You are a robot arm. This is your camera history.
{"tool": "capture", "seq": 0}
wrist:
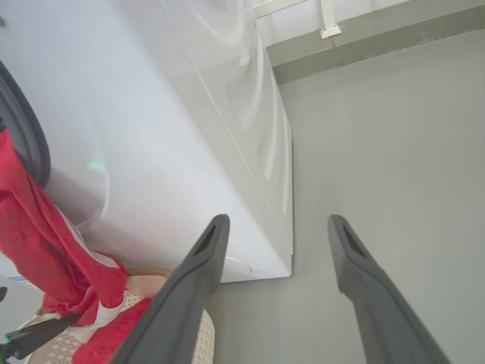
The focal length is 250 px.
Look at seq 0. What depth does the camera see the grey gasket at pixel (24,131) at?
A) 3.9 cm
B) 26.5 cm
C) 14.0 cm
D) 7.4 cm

B)

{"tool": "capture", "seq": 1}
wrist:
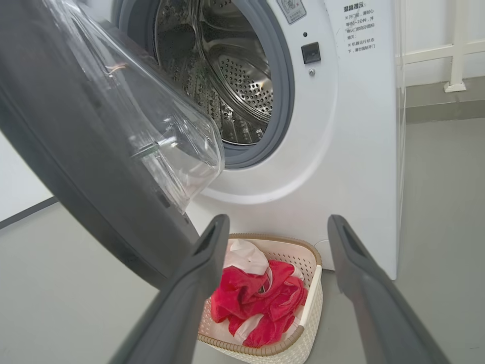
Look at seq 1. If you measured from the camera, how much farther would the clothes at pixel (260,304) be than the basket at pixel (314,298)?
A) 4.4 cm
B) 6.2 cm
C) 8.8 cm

C)

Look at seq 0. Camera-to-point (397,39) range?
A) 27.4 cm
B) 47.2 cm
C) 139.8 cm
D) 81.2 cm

D)

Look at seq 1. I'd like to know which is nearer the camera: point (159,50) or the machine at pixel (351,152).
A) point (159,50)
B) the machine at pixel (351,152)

B)

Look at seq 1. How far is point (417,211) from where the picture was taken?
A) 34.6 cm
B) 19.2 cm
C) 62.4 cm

C)

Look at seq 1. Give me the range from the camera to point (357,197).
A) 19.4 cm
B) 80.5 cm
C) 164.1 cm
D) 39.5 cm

D)

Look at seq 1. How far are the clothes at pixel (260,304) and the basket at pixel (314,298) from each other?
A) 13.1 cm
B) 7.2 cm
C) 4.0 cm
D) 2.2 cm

A)

